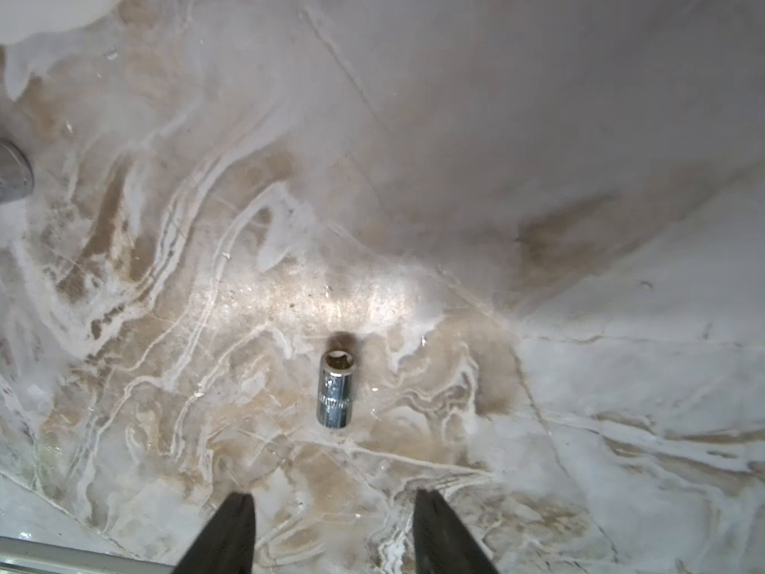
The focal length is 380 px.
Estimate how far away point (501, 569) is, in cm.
17.8
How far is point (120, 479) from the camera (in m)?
0.202
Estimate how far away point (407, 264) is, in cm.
12.2
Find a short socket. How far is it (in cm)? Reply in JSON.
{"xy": [338, 361], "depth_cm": 13.4}
